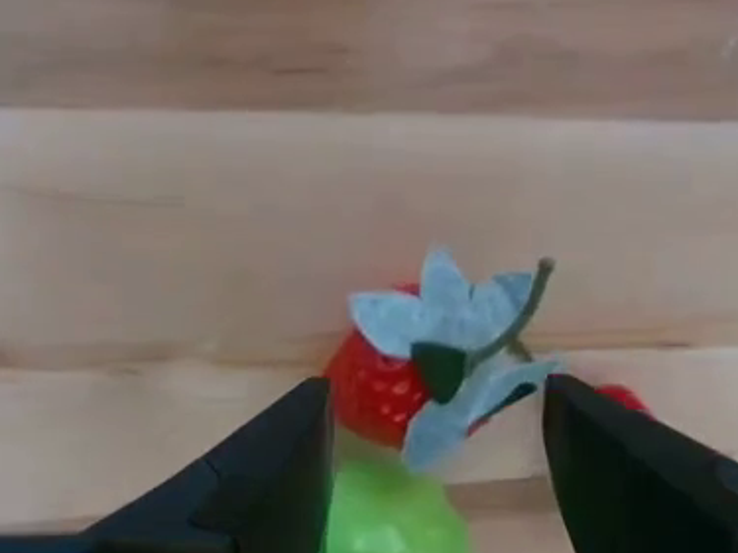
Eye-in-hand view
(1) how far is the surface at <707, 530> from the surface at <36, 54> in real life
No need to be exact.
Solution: 11 cm
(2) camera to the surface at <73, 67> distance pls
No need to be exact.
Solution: 10 cm
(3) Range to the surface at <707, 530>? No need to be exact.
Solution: 6 cm
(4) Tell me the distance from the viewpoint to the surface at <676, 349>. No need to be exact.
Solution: 15 cm
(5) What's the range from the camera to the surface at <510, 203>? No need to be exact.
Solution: 13 cm
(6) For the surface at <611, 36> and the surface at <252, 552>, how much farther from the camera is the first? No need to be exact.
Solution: 5 cm
